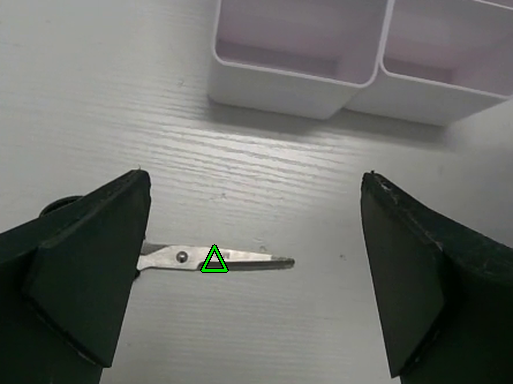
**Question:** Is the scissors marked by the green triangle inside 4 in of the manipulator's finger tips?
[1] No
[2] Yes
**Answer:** [1] No

